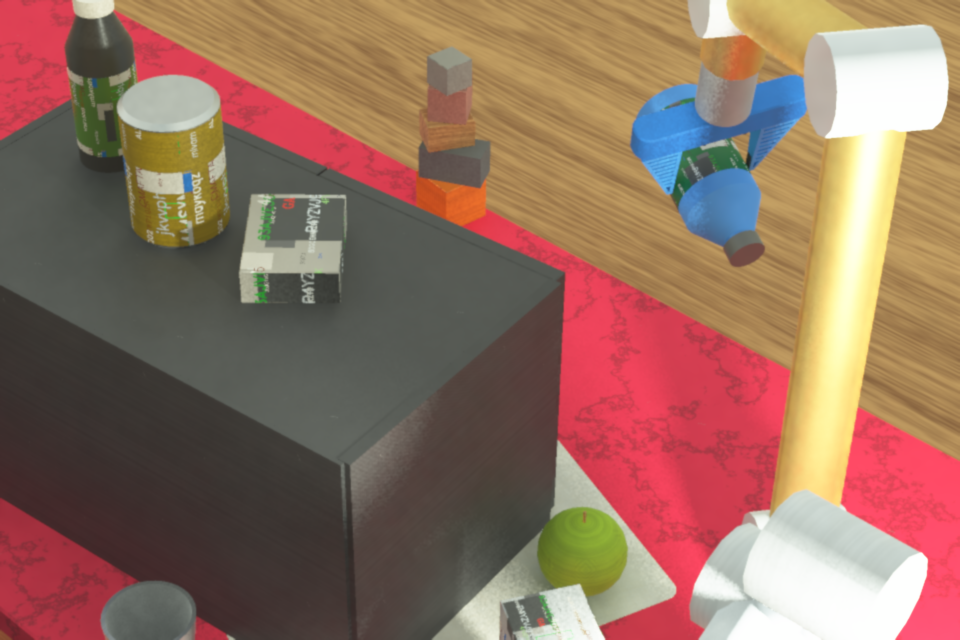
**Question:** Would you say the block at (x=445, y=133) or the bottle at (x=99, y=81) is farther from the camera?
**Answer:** block

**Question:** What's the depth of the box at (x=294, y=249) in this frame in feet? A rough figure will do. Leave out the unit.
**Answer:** 5

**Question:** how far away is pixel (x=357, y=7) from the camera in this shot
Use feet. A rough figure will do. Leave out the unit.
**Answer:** 11

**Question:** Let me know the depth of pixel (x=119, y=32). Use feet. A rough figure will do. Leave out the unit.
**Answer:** 5

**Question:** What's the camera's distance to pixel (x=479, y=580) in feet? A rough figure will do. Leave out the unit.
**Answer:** 5

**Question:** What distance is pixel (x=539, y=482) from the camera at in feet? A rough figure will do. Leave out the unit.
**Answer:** 5

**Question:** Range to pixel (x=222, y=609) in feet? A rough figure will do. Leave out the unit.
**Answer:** 5

